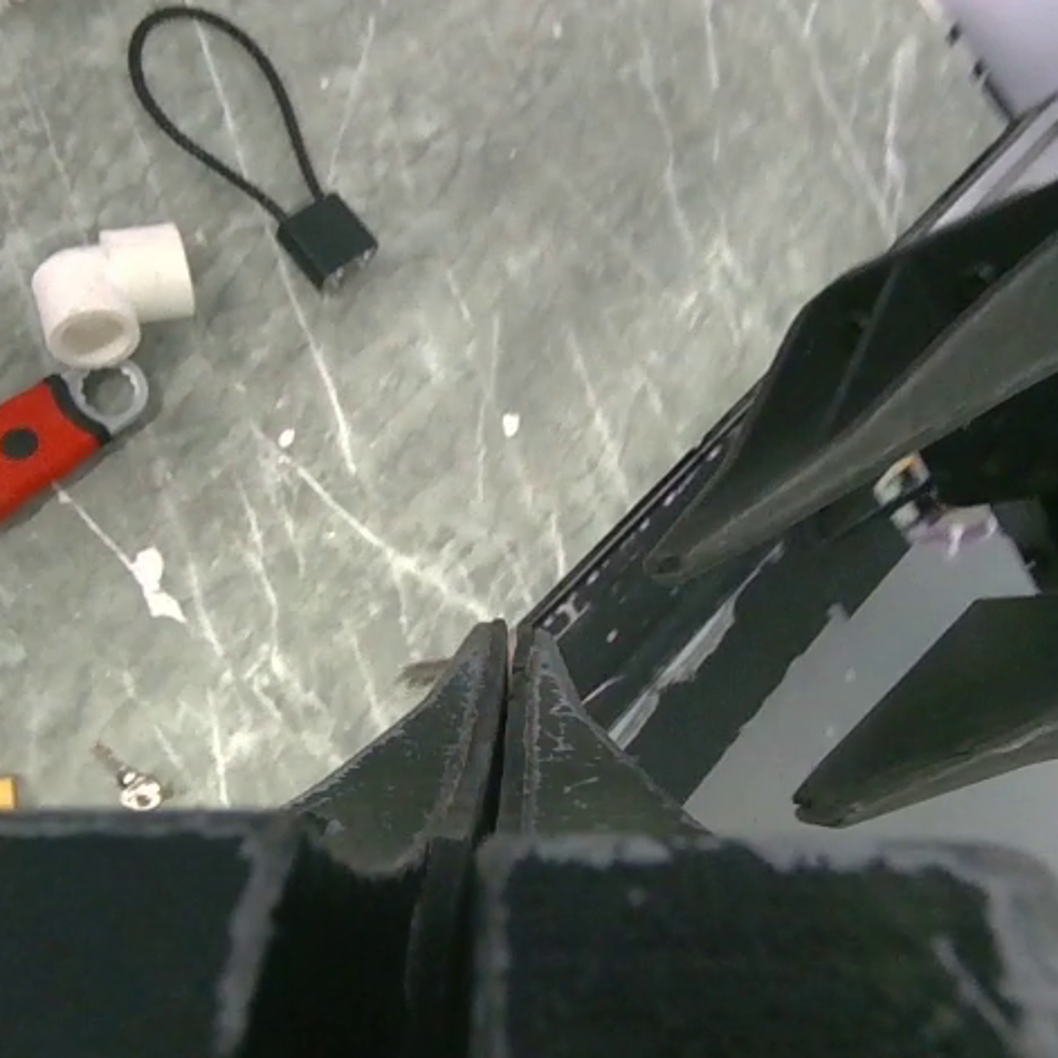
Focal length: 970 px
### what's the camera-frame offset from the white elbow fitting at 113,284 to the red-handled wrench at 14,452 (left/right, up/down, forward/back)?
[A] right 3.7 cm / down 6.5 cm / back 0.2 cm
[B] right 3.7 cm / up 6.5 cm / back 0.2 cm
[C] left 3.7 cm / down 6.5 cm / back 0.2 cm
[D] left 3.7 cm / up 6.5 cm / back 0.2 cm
[C] left 3.7 cm / down 6.5 cm / back 0.2 cm

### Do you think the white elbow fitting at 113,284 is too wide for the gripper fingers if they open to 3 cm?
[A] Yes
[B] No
[A] Yes

